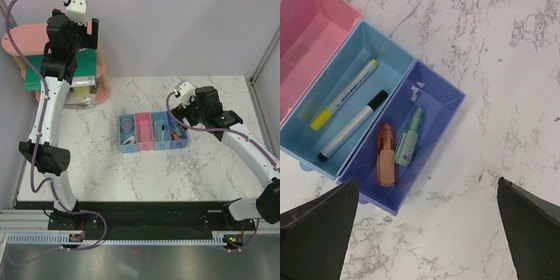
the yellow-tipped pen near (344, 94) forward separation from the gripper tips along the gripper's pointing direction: 0.18 m
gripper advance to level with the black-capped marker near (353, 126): 0.16 m
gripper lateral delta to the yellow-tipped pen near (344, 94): left by 0.11 m
